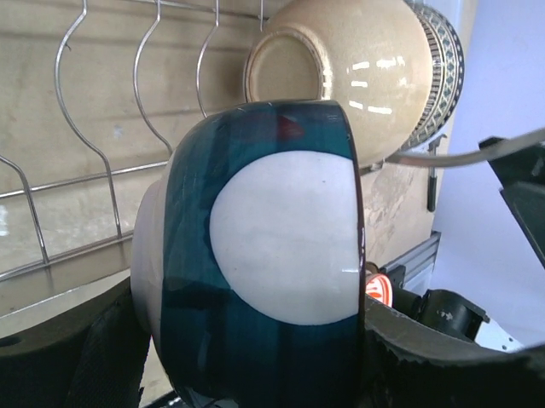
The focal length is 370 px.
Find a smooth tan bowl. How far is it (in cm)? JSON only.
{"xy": [341, 50], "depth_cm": 19.8}
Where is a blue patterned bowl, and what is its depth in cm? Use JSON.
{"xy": [248, 245], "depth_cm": 8.1}
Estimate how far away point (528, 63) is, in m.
0.651
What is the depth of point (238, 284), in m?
0.081
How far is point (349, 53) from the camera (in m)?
0.198
